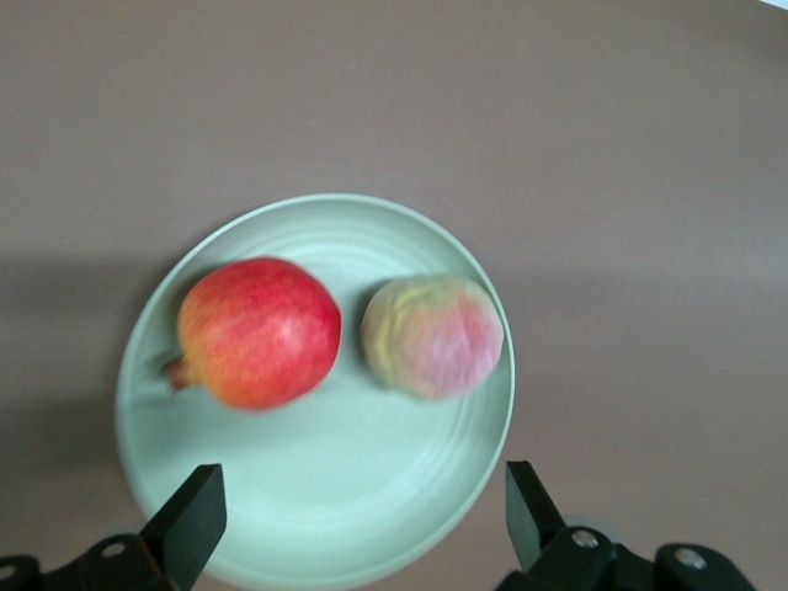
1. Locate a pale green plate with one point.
(333, 523)
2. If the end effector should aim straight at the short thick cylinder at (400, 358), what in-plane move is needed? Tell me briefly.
This photo doesn't show any short thick cylinder.
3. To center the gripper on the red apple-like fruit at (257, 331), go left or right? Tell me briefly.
My answer: left.
